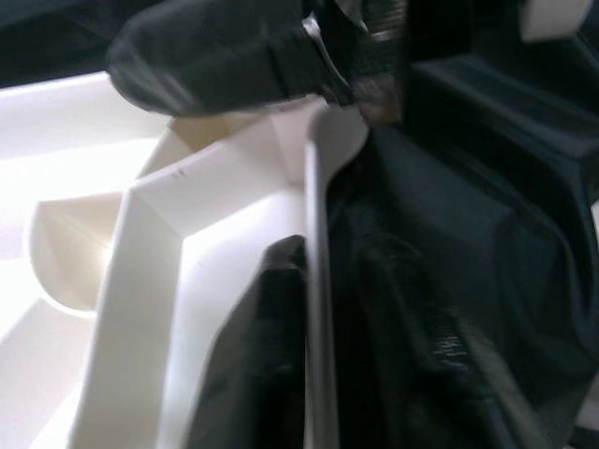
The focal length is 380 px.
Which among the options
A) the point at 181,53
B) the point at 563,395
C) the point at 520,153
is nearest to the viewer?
the point at 181,53

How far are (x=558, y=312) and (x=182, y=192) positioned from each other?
0.412 ft

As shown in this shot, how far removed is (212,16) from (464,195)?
0.10 metres

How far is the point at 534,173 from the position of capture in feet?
0.44

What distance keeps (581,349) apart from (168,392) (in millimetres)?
123

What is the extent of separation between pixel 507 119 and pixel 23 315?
0.19 metres

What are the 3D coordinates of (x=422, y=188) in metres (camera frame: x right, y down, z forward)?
(0.044, -0.013, 0.138)

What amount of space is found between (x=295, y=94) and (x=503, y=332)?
9.2 cm

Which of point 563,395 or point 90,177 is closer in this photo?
point 563,395

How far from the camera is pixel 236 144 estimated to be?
121 millimetres

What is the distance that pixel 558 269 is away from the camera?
120 millimetres

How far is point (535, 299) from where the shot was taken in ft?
0.39

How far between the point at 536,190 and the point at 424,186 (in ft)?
0.13

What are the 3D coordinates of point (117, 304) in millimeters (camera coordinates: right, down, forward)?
(-51, 22, 103)

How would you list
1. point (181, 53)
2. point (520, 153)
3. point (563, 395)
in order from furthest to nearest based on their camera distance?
point (520, 153) → point (563, 395) → point (181, 53)

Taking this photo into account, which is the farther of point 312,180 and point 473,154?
point 473,154

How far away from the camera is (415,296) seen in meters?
0.07

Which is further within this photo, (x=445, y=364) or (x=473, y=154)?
(x=473, y=154)

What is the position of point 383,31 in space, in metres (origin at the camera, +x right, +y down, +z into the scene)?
(0.015, -0.037, 0.071)

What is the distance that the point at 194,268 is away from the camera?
0.451 ft

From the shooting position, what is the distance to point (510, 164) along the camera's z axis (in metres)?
0.14

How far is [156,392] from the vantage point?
0.11 meters

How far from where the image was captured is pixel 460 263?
4.85 inches
